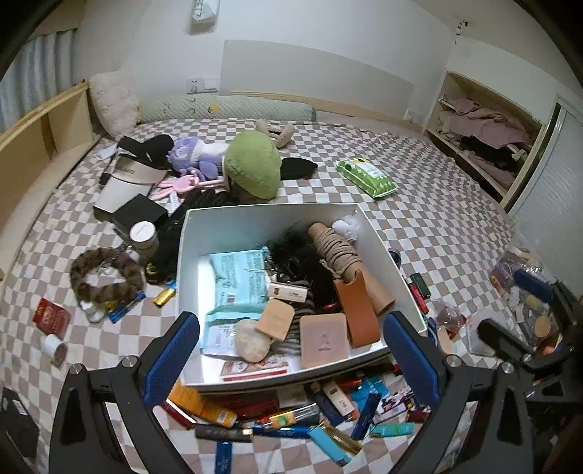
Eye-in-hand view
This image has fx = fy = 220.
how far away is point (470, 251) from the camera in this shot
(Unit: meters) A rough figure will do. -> 0.58
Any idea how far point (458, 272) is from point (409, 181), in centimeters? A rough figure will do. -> 45
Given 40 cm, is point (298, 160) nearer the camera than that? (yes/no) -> no
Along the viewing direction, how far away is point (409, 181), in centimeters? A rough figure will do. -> 79
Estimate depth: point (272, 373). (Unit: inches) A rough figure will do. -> 10
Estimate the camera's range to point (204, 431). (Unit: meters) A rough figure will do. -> 0.22
